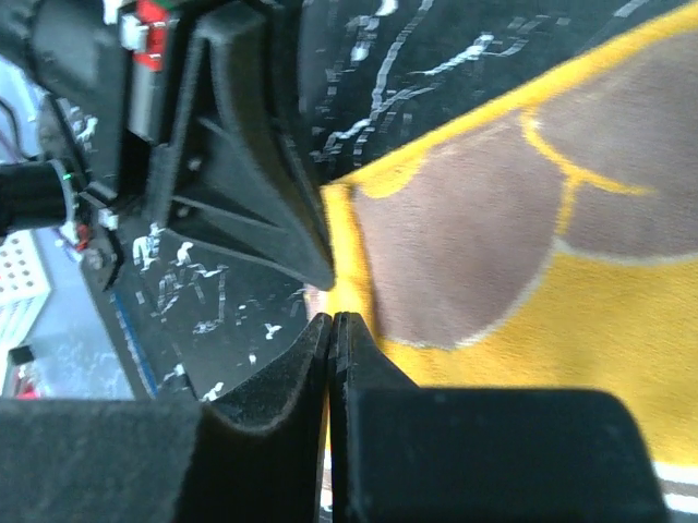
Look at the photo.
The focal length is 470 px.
> Hey, which is nearer the camera, the cloth @ x=660, y=283 or pixel x=321, y=271?
(A) pixel x=321, y=271 (B) the cloth @ x=660, y=283
(B)
> Hey, which is nearer the camera, pixel x=459, y=50 or pixel x=329, y=207?
(A) pixel x=459, y=50 (B) pixel x=329, y=207
(A)
> Hey, which is nearer the camera, pixel x=384, y=379 or pixel x=111, y=198?
(A) pixel x=111, y=198 (B) pixel x=384, y=379
(B)
> camera to pixel x=314, y=29 distance pls
(A) 10.7cm (B) 21.7cm
(B)
